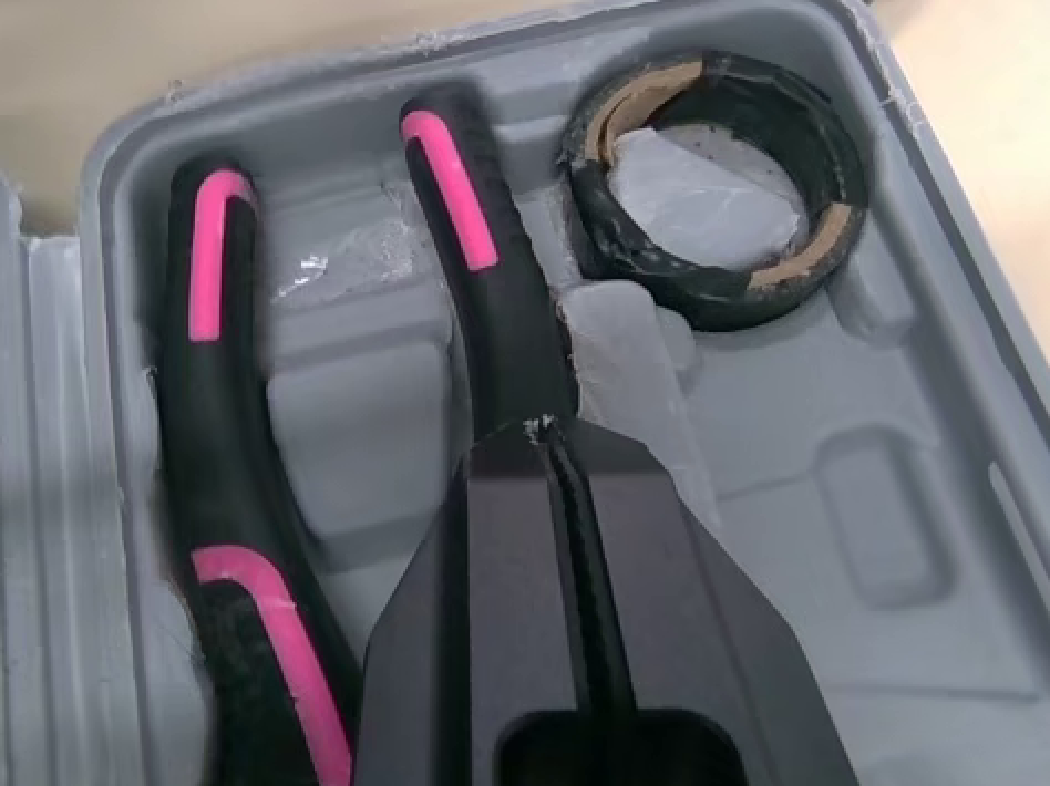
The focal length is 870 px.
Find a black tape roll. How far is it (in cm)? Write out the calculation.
Location: (769, 107)
Edges: (579, 215), (861, 168)
Size in the image = sqrt((861 - 579)^2 + (215 - 168)^2) = 286 px
True size ≈ 4.3 cm
Distance from the camera = focal length * true size / size in the image = 870 * 4.3 / 286 = 13.1 cm
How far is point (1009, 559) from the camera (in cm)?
11.0
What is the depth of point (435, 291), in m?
0.133
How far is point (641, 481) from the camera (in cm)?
7.7
